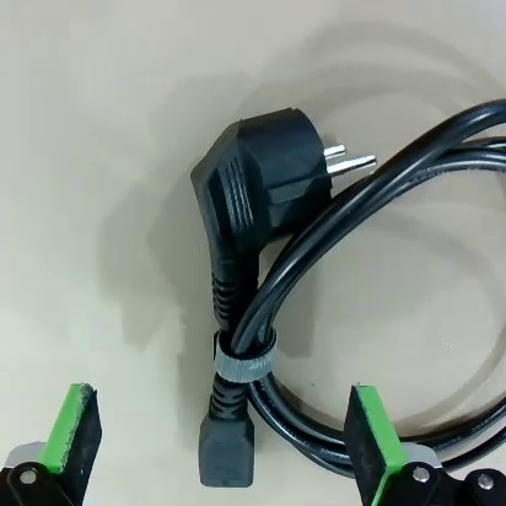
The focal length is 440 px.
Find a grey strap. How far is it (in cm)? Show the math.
Pixel: (237, 371)
Edge pixels: (214, 360), (275, 358)
Size in pixels = sqrt((275 - 214)^2 + (360 - 358)^2) = 61 px
Physical size ≈ 2.0 cm
Depth = focal length * physical size / size in pixels = 440 * 2.0 / 61 = 14.4 cm
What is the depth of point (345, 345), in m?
0.163
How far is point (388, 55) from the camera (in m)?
0.125
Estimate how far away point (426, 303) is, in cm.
15.5
